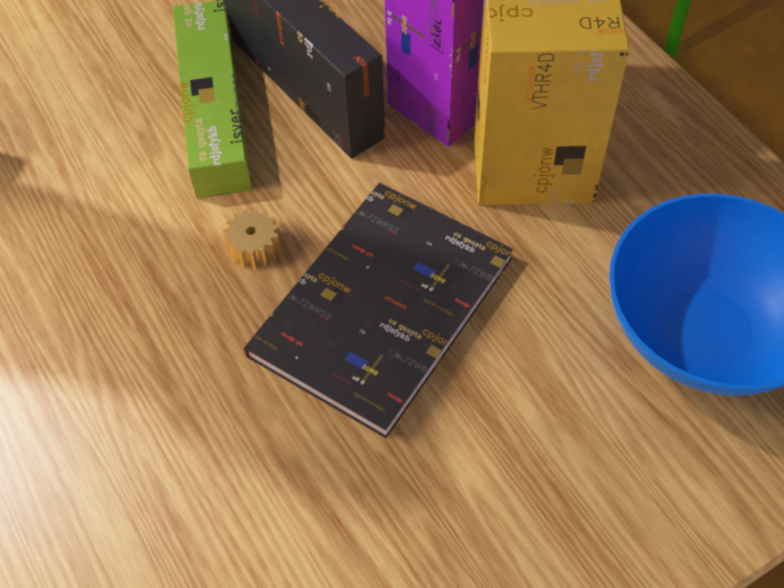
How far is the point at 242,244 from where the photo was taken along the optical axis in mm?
791

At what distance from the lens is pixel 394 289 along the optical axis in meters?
0.776

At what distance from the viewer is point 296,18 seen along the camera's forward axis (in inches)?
32.04

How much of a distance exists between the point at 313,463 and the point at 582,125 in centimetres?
30.4

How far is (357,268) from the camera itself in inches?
30.96

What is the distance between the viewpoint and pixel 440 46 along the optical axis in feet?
2.562

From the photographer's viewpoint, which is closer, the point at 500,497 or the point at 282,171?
the point at 500,497

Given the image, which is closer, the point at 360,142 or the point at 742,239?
the point at 742,239

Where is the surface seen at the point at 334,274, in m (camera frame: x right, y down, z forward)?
(-0.043, -0.014, 0.784)

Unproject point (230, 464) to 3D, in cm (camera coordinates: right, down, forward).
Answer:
(-10.9, 11.6, 71.9)

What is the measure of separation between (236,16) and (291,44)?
0.296ft

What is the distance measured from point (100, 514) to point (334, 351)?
19.1cm

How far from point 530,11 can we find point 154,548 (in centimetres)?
43.5

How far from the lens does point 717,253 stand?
78.2 centimetres

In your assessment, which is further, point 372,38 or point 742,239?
point 372,38

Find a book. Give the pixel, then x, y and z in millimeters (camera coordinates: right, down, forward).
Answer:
(380, 308), at (-9, 10, 767)

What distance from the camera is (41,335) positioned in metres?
0.776

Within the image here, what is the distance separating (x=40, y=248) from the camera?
819mm
